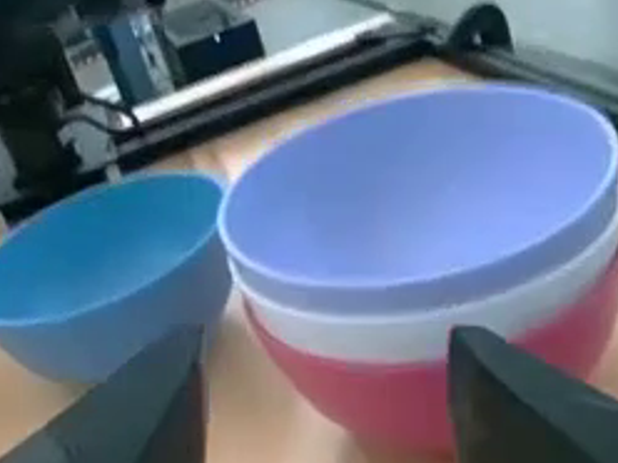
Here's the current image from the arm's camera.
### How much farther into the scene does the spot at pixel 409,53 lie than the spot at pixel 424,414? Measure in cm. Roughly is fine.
49 cm

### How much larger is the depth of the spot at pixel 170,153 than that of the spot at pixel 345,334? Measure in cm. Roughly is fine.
46 cm

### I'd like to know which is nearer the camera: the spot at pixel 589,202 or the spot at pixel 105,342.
The spot at pixel 589,202

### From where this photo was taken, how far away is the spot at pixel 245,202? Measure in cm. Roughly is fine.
34 cm

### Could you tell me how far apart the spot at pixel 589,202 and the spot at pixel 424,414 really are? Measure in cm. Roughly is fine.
9 cm

